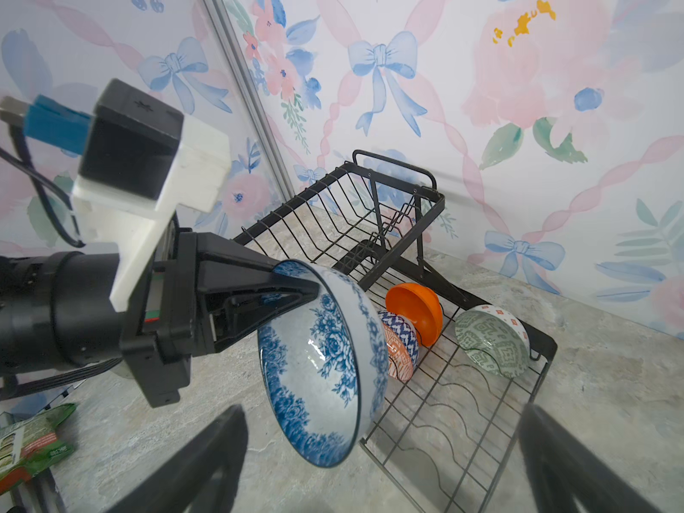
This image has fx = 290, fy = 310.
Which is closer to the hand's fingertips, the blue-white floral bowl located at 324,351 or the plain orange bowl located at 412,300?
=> the blue-white floral bowl
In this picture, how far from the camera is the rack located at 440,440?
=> 0.421 meters
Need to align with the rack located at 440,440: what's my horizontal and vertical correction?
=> right 0.088 meters / down 0.329 meters
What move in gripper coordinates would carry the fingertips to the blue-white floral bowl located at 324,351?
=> left 0.046 meters / down 0.081 meters / forward 0.114 meters
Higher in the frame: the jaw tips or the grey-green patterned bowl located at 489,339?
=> the grey-green patterned bowl located at 489,339
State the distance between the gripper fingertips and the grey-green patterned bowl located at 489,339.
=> 0.444 meters
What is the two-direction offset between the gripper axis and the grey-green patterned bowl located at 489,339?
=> right 0.185 meters / down 0.252 meters
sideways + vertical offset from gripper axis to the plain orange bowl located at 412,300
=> right 0.054 meters / down 0.202 meters
